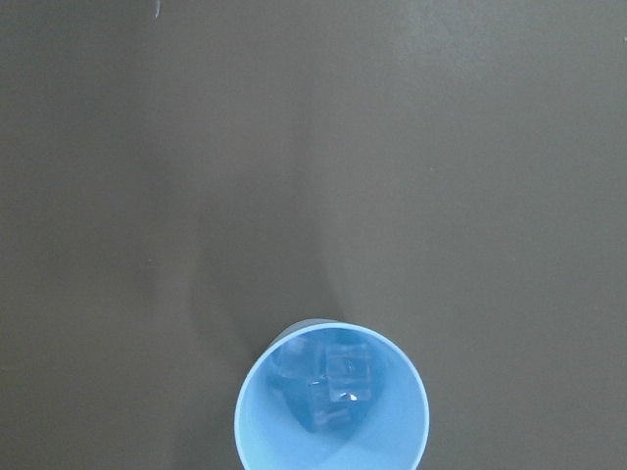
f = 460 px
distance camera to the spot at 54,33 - 252 mm.
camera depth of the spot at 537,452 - 268 mm.
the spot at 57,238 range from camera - 248 mm.
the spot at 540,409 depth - 269 mm.
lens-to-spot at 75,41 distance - 253 mm.
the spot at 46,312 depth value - 246 mm.
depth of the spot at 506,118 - 274 mm.
